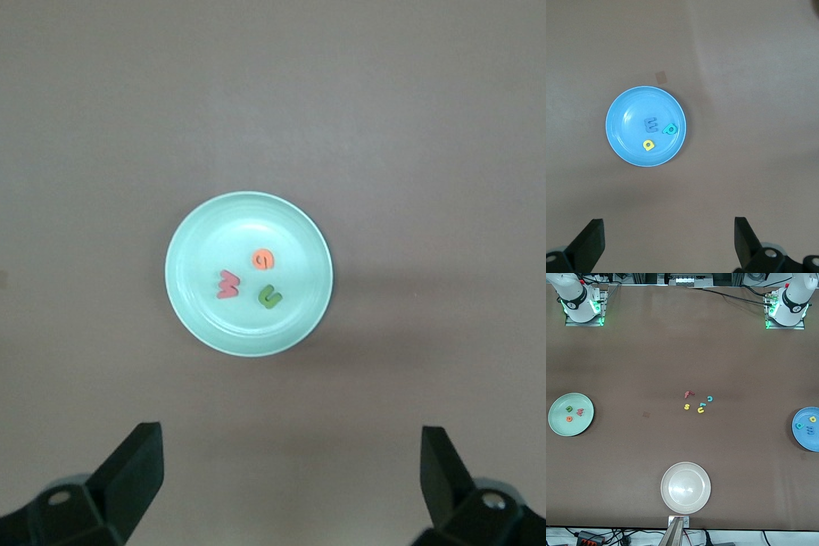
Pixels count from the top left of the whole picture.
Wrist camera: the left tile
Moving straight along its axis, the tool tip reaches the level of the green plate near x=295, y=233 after 37.9 centimeters.
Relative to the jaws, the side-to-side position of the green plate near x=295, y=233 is 2.1 centimeters left.
